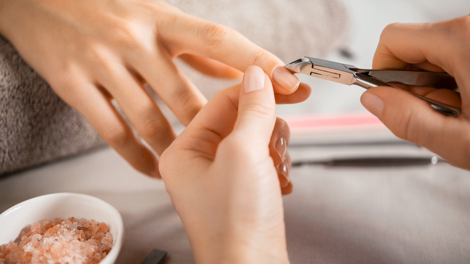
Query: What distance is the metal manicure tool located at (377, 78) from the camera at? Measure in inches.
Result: 9.6
